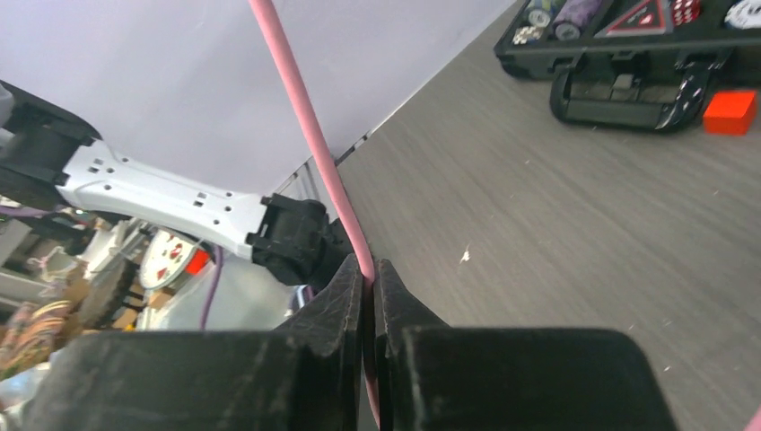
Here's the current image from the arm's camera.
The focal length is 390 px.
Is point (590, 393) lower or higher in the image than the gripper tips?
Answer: Point (590, 393) is lower in the image.
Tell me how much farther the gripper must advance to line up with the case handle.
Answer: About 8.1 in, forward only.
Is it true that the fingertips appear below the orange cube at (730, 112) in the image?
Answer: Yes.
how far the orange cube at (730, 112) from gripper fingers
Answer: The gap is 13.5 in.
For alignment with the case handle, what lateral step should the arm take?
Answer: It comes to 10.1 in right.
